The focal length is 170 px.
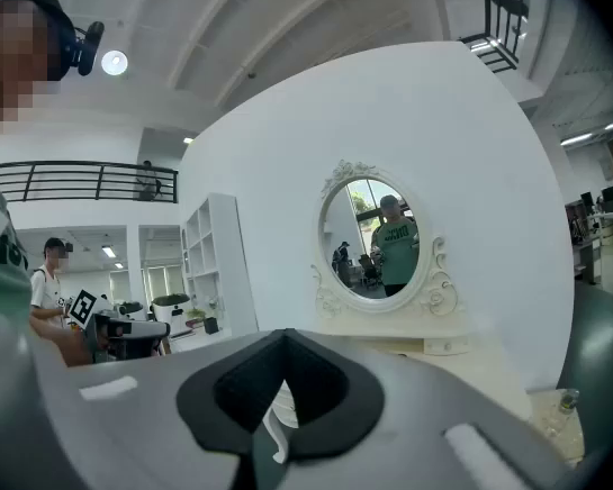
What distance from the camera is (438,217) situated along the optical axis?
0.561 meters

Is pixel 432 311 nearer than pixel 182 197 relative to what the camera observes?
Yes

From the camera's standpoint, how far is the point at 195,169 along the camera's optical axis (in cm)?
205.2

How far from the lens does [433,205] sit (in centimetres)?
56.8

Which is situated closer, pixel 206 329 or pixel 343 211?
pixel 343 211

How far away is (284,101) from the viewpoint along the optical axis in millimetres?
997

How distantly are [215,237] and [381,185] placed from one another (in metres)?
1.135

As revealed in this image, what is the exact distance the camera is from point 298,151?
0.937 meters

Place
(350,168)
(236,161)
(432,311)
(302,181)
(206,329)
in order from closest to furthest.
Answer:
(432,311), (350,168), (302,181), (206,329), (236,161)

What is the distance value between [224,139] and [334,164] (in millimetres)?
1442

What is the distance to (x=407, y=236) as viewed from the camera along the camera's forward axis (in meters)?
0.659

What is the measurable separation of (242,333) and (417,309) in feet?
3.802

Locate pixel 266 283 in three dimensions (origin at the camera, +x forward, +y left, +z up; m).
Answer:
(1.166, 0.285, -0.278)

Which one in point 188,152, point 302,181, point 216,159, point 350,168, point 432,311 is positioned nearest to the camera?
point 432,311

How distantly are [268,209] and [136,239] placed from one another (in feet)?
8.975

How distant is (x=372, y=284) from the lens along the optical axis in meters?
0.761

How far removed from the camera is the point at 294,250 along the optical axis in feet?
3.280

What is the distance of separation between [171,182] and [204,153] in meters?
1.801

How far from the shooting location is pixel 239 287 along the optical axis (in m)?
1.226

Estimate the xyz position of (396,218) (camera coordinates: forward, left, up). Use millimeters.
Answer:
(685, -383, 111)

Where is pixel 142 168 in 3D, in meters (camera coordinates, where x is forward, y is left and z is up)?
(2.404, 3.376, 1.645)

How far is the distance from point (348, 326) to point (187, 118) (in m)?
5.395

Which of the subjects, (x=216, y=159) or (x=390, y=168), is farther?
(x=216, y=159)
